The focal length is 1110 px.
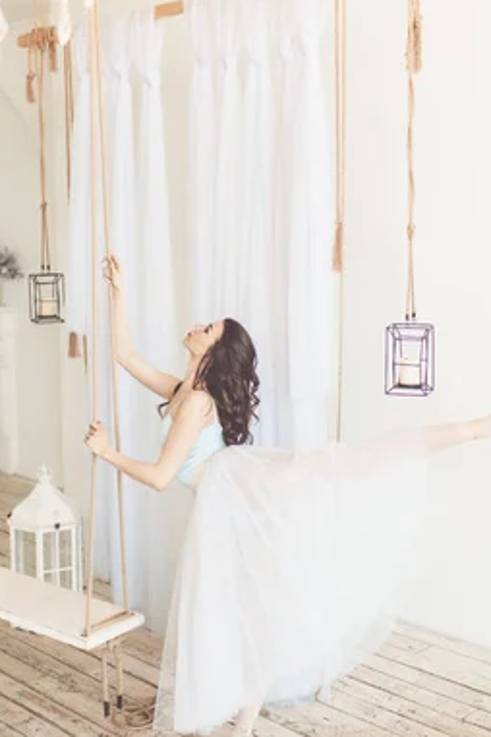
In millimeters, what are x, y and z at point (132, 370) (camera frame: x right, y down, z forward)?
(-423, 7, 4152)

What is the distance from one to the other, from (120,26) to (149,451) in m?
1.76

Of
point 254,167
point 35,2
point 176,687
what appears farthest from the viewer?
point 35,2

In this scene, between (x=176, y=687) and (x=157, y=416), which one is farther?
(x=157, y=416)

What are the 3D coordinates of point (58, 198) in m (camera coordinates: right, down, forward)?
(-1.01, -0.93, 5.99)

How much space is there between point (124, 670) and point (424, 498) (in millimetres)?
1447

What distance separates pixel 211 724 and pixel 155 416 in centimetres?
154

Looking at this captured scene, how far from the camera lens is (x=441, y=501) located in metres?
4.50

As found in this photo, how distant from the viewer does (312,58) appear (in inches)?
151

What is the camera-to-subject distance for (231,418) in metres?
3.73

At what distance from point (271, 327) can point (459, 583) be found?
1.35 meters

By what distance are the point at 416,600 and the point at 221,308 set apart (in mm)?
1522

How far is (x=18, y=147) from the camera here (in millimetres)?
7189

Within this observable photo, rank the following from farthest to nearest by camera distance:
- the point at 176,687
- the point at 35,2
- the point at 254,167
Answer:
the point at 35,2 > the point at 254,167 > the point at 176,687

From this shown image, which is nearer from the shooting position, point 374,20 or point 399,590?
point 399,590

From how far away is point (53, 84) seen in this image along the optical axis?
231 inches

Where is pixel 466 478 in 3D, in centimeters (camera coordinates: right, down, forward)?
(87, 43, 442)

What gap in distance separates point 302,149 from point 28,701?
218 centimetres

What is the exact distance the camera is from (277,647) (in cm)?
343

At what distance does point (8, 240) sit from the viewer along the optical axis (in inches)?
287

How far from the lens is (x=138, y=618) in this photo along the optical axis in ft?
11.9

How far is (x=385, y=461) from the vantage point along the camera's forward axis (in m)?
3.53
